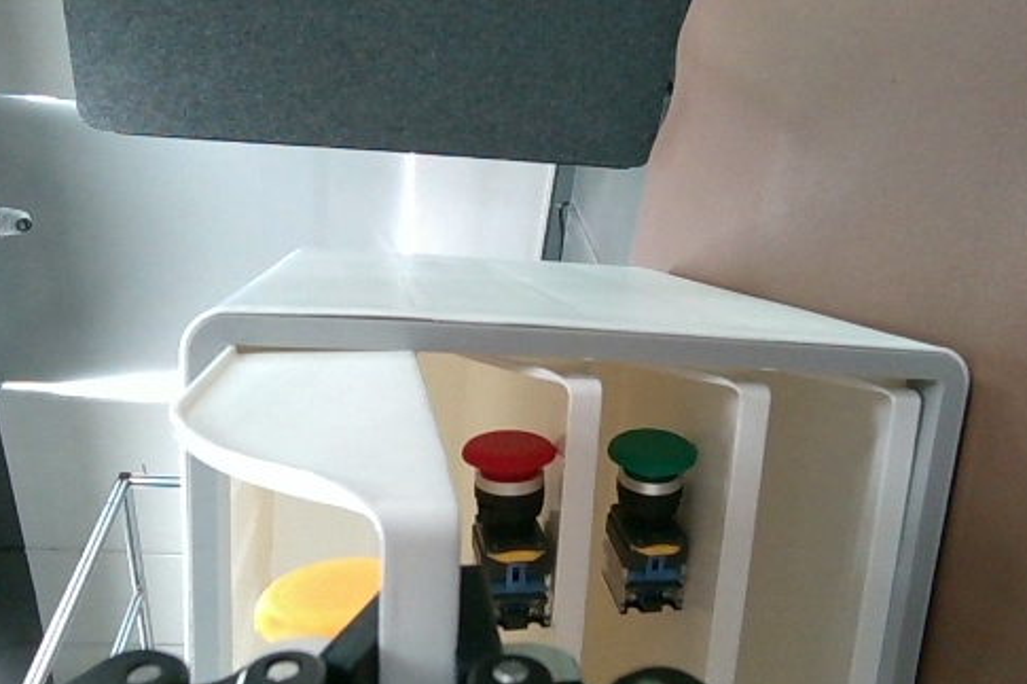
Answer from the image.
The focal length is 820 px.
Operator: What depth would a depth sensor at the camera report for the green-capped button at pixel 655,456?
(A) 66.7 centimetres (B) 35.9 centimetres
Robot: B
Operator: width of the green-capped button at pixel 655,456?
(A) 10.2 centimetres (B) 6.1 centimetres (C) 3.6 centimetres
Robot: C
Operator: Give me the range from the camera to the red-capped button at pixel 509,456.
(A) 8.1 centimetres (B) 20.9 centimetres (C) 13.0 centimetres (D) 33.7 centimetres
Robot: D
